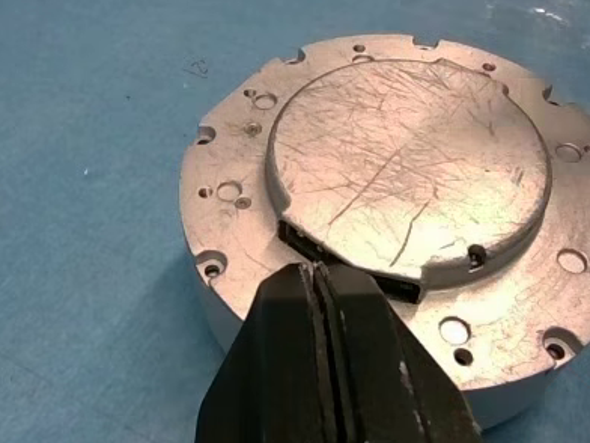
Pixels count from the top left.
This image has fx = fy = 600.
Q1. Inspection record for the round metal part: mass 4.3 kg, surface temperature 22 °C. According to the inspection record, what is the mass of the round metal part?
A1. 4.3 kg

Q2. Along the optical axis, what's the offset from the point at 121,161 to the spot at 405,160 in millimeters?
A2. -68

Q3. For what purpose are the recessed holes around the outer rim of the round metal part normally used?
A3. Such holes are normally used to fasten the part in place with screws or bolts.

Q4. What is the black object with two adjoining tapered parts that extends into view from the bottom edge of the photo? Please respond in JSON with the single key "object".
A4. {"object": "gripper"}

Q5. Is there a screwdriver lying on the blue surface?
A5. No, there is no screwdriver lying on the blue surface.

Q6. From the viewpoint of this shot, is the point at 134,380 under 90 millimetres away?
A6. no

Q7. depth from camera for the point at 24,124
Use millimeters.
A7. 198

